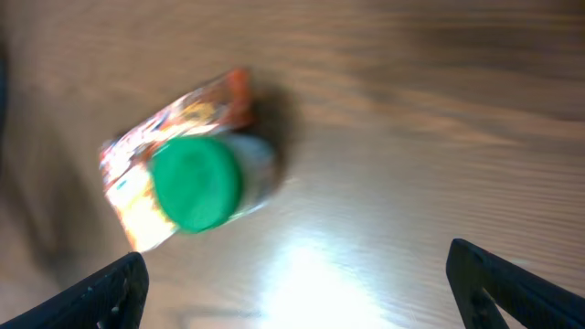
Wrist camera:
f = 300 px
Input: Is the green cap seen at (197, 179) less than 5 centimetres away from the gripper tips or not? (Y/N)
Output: N
